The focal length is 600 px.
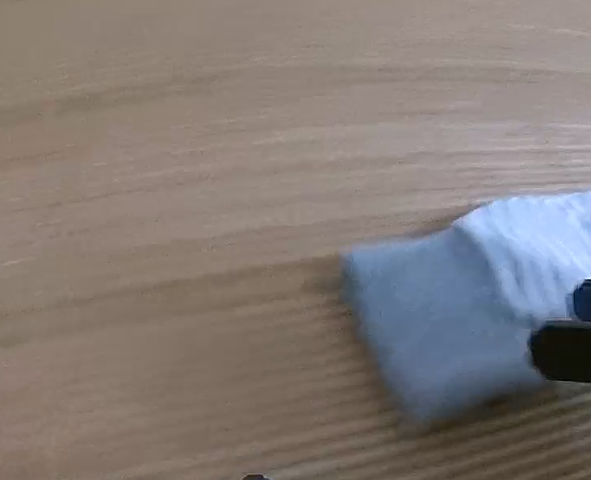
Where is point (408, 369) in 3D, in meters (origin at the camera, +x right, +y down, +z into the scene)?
(0.040, 0.045, 0.208)

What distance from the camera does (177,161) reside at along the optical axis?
0.269m

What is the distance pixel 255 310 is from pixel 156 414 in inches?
2.11

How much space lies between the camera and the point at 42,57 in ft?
1.034

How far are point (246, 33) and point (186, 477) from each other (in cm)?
24.6

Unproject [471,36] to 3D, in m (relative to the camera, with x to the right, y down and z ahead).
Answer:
(0.106, -0.132, 0.361)

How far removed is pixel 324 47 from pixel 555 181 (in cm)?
14.6

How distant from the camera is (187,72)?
12.21 inches

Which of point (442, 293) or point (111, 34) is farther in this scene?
point (111, 34)

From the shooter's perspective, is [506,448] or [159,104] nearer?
[506,448]

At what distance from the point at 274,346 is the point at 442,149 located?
135mm

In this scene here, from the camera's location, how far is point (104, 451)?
187 mm

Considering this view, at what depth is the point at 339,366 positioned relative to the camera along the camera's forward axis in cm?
21.3

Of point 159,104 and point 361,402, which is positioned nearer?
point 361,402

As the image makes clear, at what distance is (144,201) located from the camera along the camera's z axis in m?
0.254

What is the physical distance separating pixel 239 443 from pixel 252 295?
58mm

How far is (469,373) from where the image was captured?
202 millimetres

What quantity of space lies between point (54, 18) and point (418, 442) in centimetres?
32.0

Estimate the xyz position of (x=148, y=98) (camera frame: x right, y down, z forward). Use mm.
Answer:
(-75, -72, 295)

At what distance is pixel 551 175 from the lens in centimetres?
28.8

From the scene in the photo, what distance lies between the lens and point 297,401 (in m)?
0.204
